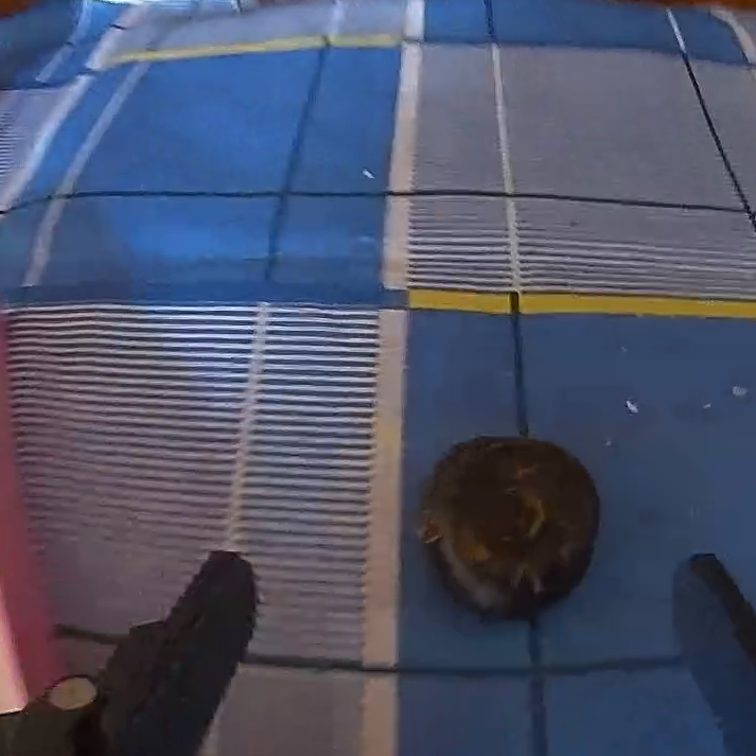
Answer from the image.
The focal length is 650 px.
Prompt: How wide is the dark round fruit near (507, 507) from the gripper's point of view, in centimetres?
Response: ~4 cm.

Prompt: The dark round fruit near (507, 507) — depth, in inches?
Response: ~6 in.

